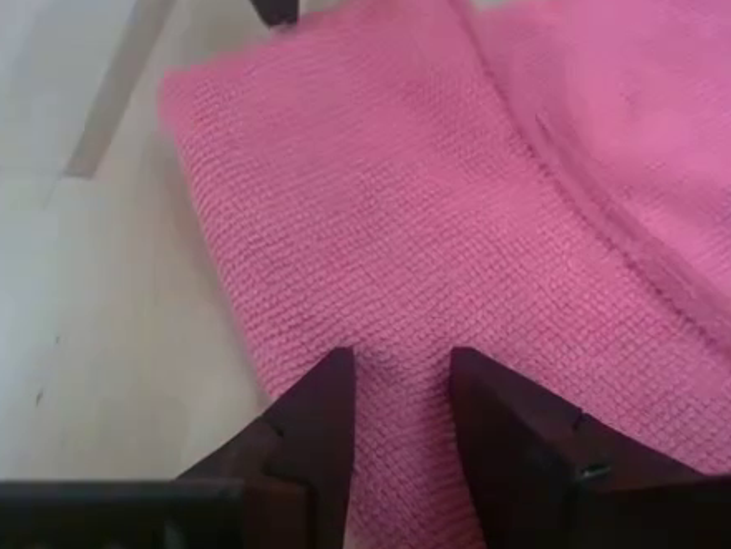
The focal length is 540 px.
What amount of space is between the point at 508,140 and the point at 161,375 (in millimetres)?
101

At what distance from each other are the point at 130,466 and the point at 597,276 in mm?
108

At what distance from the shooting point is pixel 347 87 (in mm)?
142

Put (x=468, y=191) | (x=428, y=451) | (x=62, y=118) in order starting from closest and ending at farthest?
(x=428, y=451) < (x=468, y=191) < (x=62, y=118)

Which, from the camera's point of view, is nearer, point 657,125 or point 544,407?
point 544,407

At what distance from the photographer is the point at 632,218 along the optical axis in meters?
0.128

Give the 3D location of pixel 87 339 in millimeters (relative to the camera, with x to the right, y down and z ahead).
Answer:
(-64, 15, 122)

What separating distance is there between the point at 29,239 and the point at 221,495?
5.00 inches

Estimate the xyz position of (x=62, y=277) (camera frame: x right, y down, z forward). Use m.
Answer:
(-0.074, 0.001, 0.129)

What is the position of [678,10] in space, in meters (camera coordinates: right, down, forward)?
(0.095, -0.080, 0.164)

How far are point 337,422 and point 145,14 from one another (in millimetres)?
161

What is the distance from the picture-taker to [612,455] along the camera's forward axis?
64 millimetres

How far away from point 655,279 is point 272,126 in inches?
3.81

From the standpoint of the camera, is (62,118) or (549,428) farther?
(62,118)

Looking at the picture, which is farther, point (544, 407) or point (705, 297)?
point (705, 297)

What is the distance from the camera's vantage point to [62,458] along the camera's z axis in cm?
10.9

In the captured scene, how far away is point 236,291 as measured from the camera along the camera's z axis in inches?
4.57

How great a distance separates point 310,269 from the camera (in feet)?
0.388

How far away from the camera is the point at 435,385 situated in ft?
0.358

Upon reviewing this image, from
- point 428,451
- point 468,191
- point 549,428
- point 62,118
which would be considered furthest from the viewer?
point 62,118

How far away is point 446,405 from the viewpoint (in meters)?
0.108

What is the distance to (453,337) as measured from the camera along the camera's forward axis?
114 millimetres

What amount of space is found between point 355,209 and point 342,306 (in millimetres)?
24
